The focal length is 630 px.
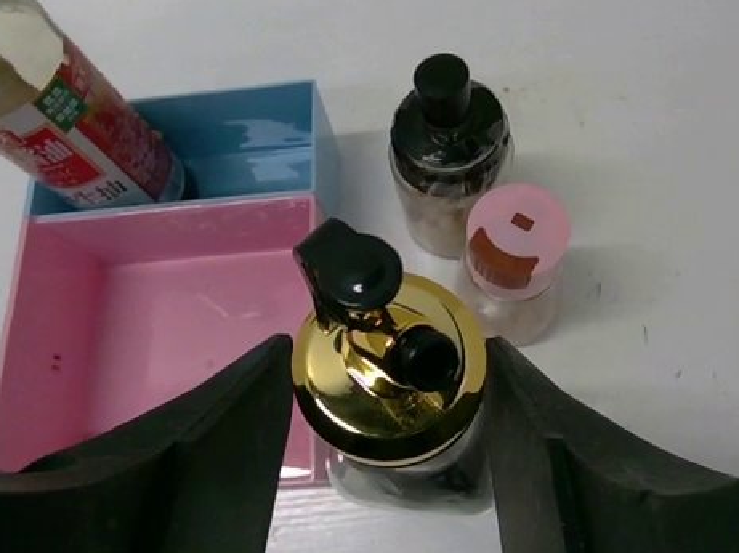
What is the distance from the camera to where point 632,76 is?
16.35 inches

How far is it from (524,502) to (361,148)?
0.361 m

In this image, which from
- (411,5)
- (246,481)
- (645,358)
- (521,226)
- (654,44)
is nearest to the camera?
(246,481)

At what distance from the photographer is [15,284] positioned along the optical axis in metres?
0.346

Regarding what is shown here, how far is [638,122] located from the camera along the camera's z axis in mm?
403

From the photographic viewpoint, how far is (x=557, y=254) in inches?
10.71

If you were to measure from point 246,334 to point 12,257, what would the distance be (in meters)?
0.181

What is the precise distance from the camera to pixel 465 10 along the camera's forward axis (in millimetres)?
455

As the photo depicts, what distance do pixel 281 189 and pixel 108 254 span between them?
116mm

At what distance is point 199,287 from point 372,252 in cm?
32.3

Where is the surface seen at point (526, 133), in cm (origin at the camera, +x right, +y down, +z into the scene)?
(10.5, -9.5, 41.3)

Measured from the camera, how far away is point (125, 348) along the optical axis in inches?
15.90

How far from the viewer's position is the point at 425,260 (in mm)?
396

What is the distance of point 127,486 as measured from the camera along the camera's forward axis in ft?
0.220

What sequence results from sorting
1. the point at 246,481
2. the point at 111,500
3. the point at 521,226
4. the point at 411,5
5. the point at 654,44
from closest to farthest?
the point at 111,500, the point at 246,481, the point at 521,226, the point at 654,44, the point at 411,5

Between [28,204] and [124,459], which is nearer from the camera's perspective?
[124,459]

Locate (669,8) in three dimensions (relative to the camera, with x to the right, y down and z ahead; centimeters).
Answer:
(21.3, -19.0, 42.9)

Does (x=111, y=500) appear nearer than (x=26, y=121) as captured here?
Yes

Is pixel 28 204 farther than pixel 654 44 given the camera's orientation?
No

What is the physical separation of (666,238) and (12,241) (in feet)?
1.424

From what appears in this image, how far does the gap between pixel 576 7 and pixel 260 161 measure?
0.251 m

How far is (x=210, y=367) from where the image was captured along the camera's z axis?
0.391 meters

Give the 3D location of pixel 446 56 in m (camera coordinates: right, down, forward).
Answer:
(0.034, -0.097, 0.274)
